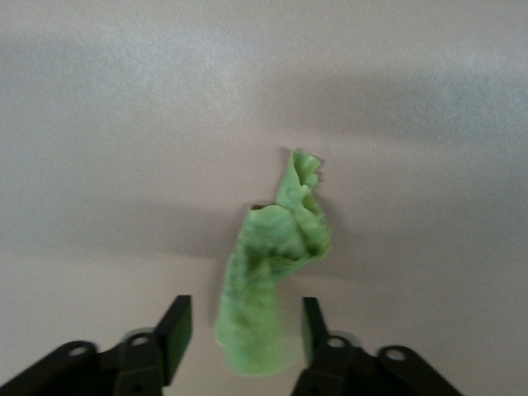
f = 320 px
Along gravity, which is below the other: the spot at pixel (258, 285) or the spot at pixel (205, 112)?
The spot at pixel (205, 112)

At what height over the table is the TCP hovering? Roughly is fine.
6 cm

